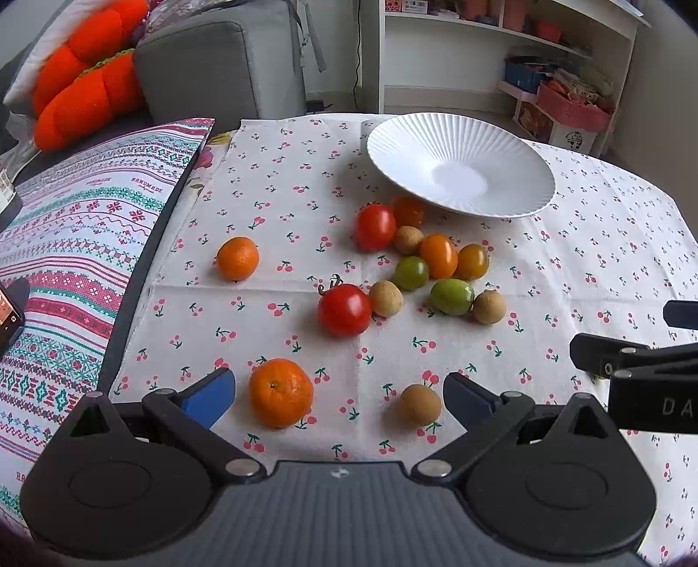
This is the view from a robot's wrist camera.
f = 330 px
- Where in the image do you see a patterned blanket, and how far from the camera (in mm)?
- column 74, row 244, 225 millimeters
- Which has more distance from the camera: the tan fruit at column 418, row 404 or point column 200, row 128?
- point column 200, row 128
